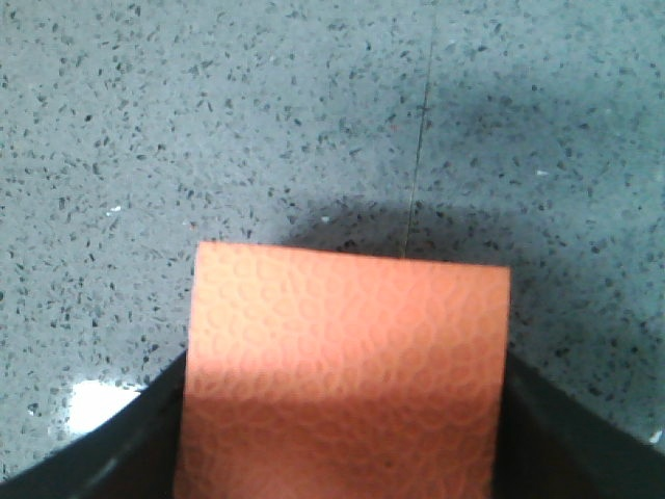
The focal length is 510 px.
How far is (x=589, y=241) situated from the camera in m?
0.157

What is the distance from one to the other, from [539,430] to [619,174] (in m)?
0.112

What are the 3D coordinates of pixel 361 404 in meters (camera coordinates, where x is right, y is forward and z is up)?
(0.006, 0.093, -0.030)

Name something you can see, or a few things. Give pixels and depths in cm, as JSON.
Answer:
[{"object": "orange cube", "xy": [343, 364], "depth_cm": 9.4}]

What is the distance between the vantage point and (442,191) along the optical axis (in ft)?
0.526

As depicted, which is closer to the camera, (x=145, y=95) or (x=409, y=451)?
(x=409, y=451)

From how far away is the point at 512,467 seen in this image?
82 millimetres

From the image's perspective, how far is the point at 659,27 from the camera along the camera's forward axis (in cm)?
16.3

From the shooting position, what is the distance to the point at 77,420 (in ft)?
0.518

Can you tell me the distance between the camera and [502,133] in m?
0.161

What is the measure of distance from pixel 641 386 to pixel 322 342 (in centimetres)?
11.2

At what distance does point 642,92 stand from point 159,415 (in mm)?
165

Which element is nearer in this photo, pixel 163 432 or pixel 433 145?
pixel 163 432

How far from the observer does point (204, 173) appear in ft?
0.540

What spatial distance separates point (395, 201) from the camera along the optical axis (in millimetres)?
161

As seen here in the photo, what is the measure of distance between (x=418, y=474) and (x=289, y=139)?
10.7 centimetres

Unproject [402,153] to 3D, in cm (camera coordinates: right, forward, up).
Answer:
(2.3, 16.2, 2.7)

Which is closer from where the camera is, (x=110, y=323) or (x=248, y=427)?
(x=248, y=427)
